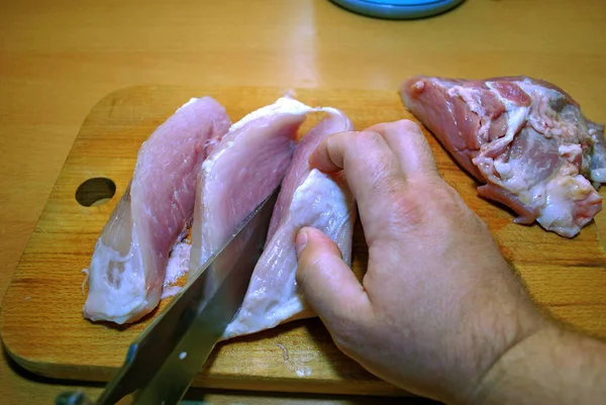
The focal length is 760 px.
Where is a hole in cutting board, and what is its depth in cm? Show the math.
Location: (95, 192)
Opposite edges: (76, 198), (115, 185)
Span in pixels = sqrt((115 - 76)^2 + (198 - 185)^2) = 41 px
Physical span ≈ 2.7 cm
Depth = focal length * physical span / span in pixels = 760 * 2.7 / 41 = 50.0 cm
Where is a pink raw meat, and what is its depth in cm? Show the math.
Location: (286, 222)
Opposite edges: (256, 331), (344, 117)
Span in pixels = sqrt((344 - 256)^2 + (331 - 117)^2) = 231 px
Physical span ≈ 12.9 cm
Depth = focal length * physical span / span in pixels = 760 * 12.9 / 231 = 42.4 cm
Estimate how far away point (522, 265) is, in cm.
45.4
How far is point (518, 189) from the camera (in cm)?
46.8
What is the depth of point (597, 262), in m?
0.456
